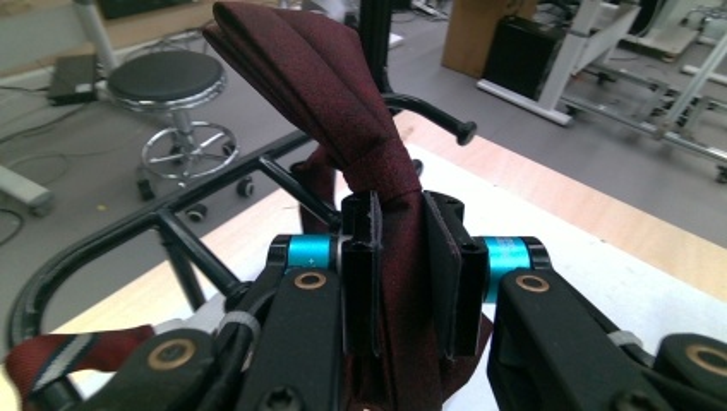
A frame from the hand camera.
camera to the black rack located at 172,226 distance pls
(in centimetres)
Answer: 12.9 centimetres.
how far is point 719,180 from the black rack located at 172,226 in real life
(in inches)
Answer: 85.1 inches.
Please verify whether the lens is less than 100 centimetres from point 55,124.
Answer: Nope.
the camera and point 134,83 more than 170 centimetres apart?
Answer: Nope.
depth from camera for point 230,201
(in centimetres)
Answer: 129.4 centimetres.
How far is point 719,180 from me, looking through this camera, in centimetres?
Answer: 158.6 centimetres.
